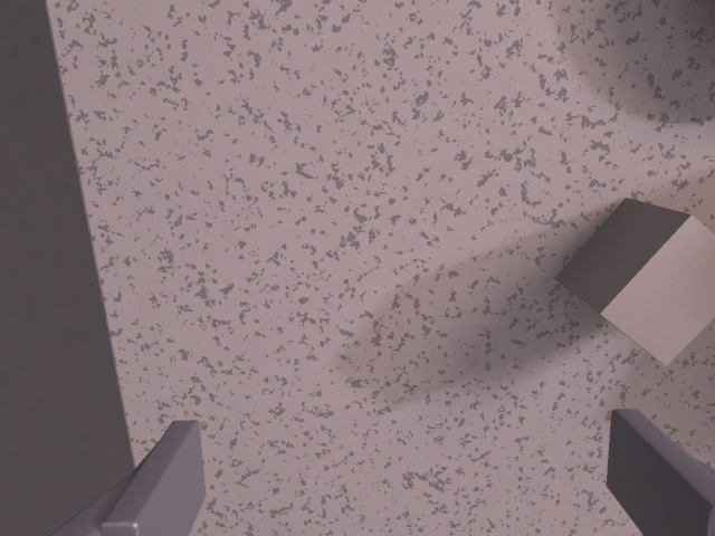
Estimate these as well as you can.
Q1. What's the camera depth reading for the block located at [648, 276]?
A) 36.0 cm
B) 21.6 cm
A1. B

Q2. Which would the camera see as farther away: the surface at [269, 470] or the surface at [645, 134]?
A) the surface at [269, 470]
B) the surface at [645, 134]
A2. A

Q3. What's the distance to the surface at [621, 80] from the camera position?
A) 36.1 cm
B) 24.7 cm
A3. B

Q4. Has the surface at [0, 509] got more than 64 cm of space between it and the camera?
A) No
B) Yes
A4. B

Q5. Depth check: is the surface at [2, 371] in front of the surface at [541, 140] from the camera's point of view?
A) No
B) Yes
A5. A

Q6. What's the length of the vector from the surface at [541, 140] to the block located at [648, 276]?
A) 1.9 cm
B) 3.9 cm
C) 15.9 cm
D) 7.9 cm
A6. D

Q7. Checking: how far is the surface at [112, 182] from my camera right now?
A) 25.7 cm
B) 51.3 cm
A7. A

